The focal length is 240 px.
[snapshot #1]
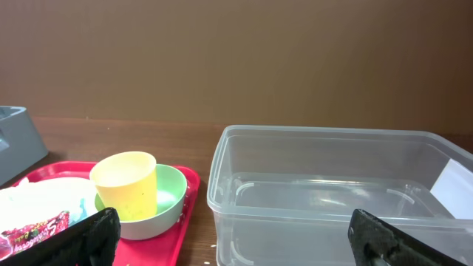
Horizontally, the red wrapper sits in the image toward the left.
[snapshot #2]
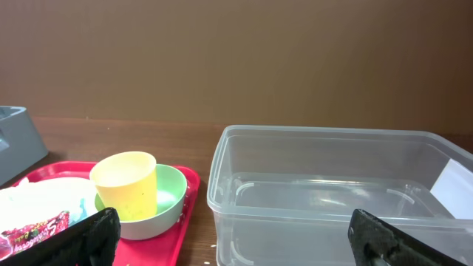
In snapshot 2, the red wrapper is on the left.
